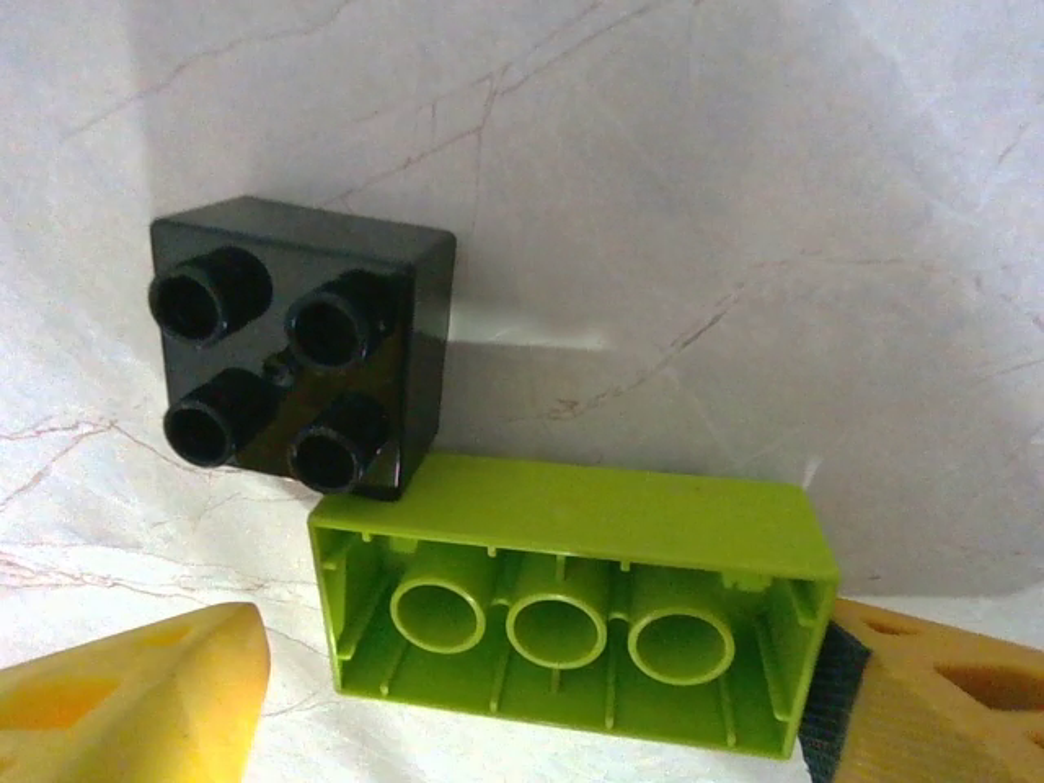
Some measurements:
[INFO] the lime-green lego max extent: 6.5 cm
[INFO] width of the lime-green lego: 3.6 cm
